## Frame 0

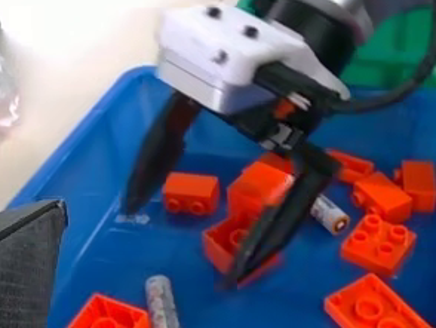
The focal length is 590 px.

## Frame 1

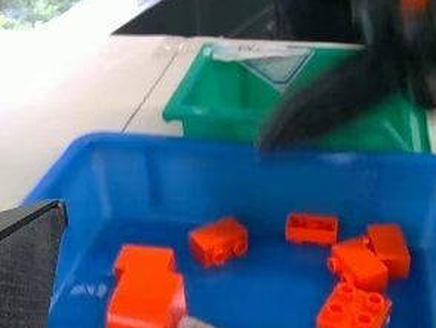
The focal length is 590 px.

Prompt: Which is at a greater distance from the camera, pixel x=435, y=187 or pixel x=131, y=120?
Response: pixel x=131, y=120

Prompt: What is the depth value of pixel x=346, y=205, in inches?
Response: 13.1

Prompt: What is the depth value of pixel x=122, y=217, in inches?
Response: 14.8

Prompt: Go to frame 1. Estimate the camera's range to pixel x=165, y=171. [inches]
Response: 13.9

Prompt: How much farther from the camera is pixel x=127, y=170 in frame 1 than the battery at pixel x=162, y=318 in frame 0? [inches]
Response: 3.4

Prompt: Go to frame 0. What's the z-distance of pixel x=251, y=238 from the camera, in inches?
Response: 10.8

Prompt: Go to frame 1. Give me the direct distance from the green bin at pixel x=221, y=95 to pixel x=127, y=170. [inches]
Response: 4.7

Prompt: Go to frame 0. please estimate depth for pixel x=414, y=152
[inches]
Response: 13.6

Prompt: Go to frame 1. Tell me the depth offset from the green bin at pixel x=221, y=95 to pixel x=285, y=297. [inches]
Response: -5.5

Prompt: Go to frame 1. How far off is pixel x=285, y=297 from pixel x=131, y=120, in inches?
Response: 10.8

